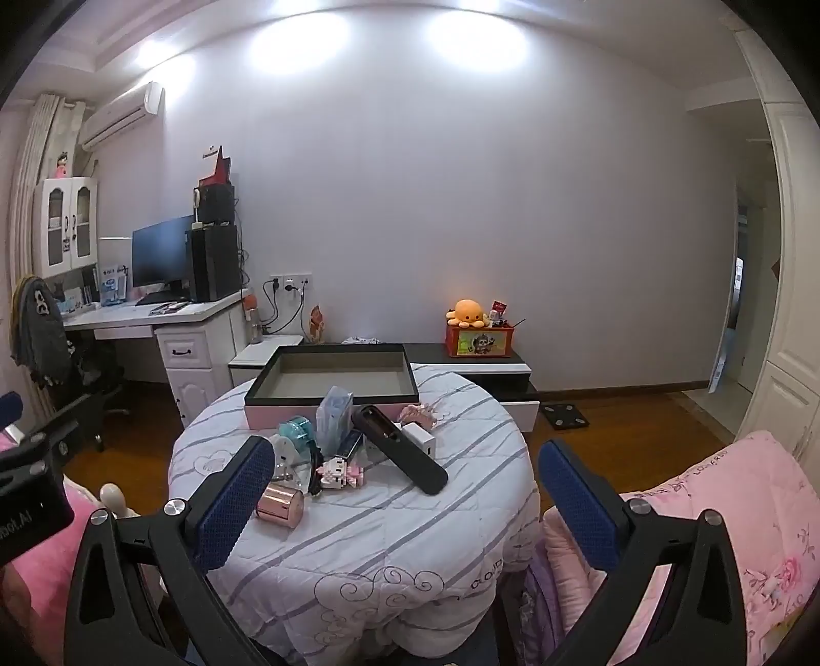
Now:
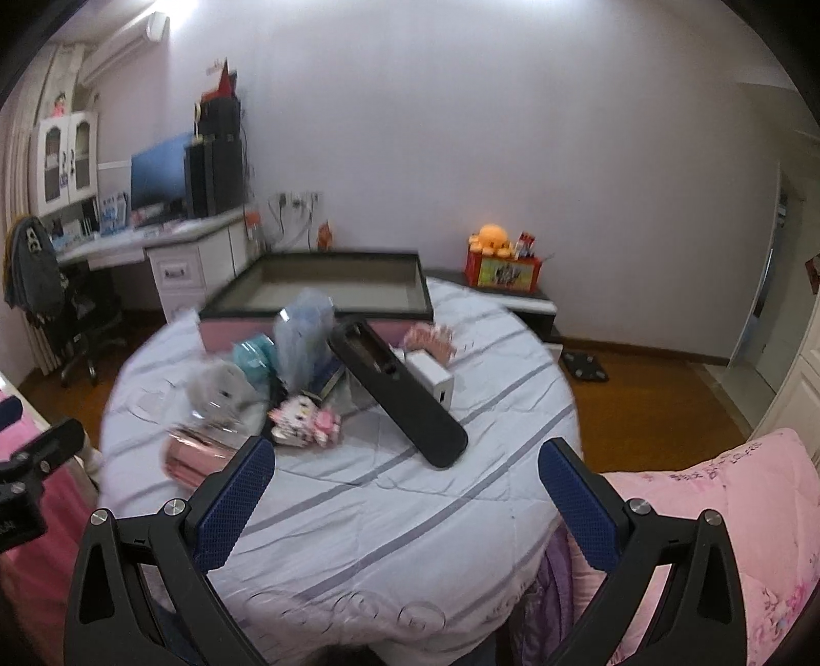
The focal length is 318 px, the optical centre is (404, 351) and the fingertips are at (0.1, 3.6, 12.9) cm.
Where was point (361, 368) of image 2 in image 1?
[375, 436]
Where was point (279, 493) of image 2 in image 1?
[329, 517]
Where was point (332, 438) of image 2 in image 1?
[359, 482]
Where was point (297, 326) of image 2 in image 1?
[329, 410]
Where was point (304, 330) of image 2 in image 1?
[334, 413]
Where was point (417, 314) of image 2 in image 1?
[407, 396]
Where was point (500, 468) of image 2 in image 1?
[470, 491]
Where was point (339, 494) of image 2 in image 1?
[368, 514]
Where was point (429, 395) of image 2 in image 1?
[420, 451]
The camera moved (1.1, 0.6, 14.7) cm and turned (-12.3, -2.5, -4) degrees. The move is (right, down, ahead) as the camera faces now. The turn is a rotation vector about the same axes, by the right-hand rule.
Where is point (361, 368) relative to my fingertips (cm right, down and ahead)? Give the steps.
Same point in image 1: (375, 436)
Lens distortion: small
Without the rotation = (375, 436) rotated by (12.3, 2.5, 4) degrees = (386, 364)
Disparity in x = 386 - 361 = 25 px
Pixels from centre = 386 - 404 = -18 px
Depth = (focal length * move right - pixels from centre * move ahead) / disparity = (318 * 1.1 - (-18) * 14.7) / 25 = (349.8 - (-264.6)) / 25 = 614.4 / 25 = 24.6 cm
Right of the camera = (x - centre x) * depth / focal length = (361 - 404) * 24.6 / 318 = -3.3 cm
Down from the camera = (y - centre y) * depth / focal length = (368 - 351) * 24.6 / 318 = 1.3 cm
Offset = (right, down, depth) - fingertips = (-3.3, 1.3, 24.6) - (0.1, 3.6, 12.9) = (-3.4, -2.3, 11.7) cm
Is that point where the fingertips would close? no
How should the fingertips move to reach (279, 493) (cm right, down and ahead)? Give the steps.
Same point in image 1: (329, 517)
Lens distortion: large, but it has little effect on this depth
Without the rotation = (329, 517) rotated by (12.3, 2.5, 4) degrees = (341, 432)
Disparity in x = 341 - 279 = 62 px
Pixels from centre = 341 - 404 = -63 px
Depth = (focal length * move right - pixels from centre * move ahead) / disparity = (318 * 1.1 - (-63) * 14.7) / 62 = (349.8 - (-926.1)) / 62 = 1275.9 / 62 = 20.6 cm
Right of the camera ~ -9.3 cm
Down from the camera ~ 10.6 cm
Offset = (right, down, depth) - fingertips = (-9.3, 10.6, 20.6) - (0.1, 3.6, 12.9) = (-9.4, 7.0, 7.7) cm
Is that point where the fingertips would close? no
